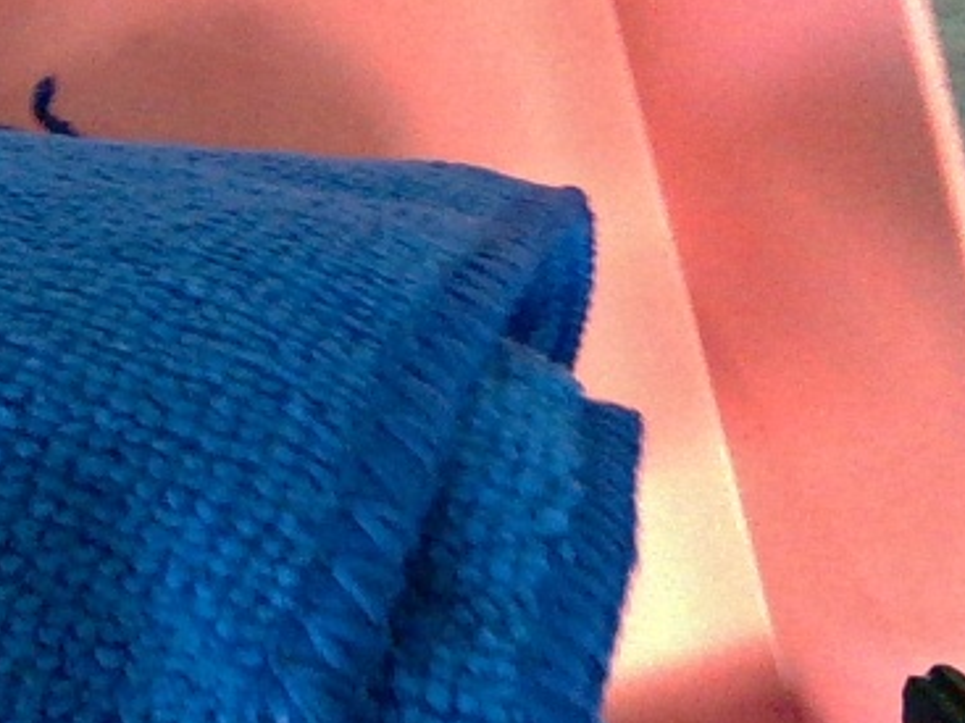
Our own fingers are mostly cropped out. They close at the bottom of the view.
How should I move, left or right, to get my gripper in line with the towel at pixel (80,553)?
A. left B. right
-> A
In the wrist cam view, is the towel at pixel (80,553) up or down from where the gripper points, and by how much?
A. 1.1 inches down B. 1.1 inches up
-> B
